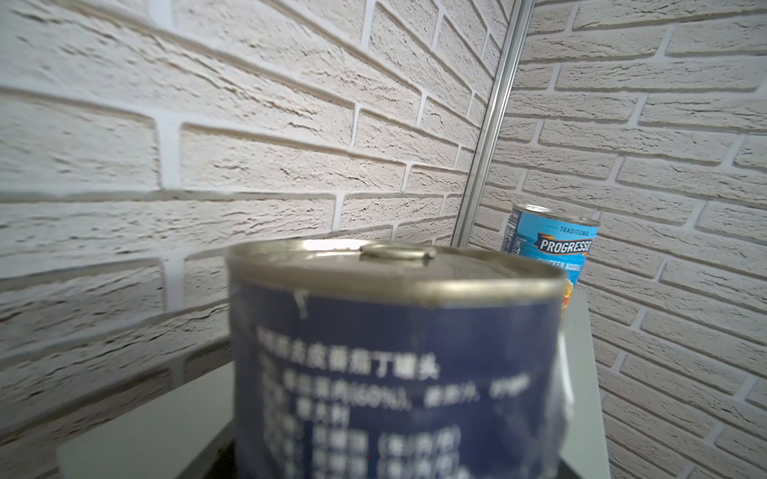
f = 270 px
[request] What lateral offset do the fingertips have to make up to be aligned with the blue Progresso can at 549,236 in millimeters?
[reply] For the blue Progresso can at 549,236: 182 mm right.
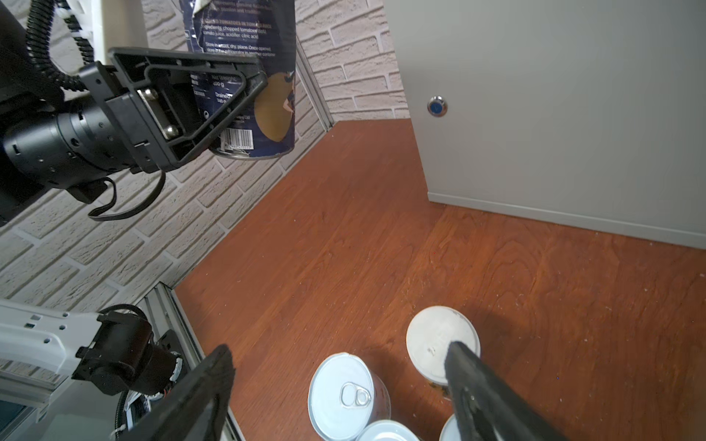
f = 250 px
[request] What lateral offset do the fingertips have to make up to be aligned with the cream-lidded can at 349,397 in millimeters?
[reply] For the cream-lidded can at 349,397: 13 mm right.
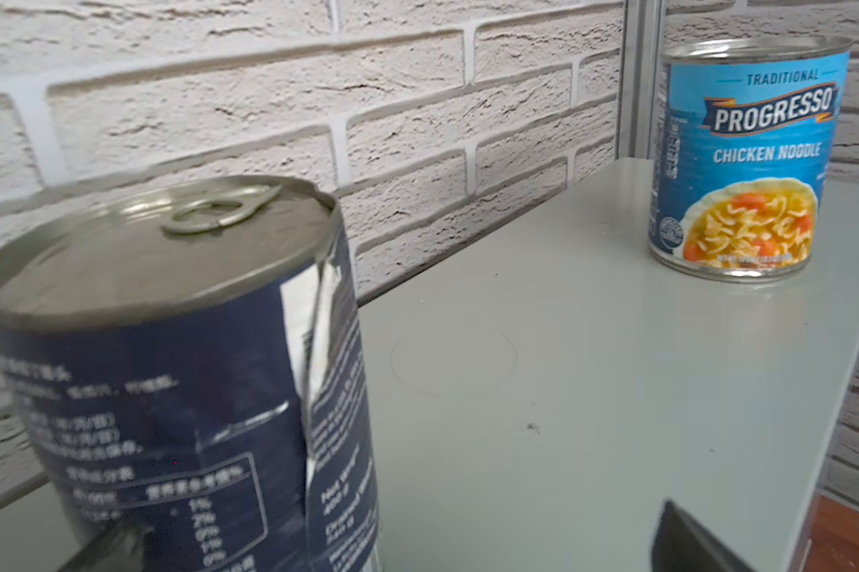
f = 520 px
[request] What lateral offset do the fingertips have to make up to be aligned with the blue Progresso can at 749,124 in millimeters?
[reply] For the blue Progresso can at 749,124: 176 mm right.
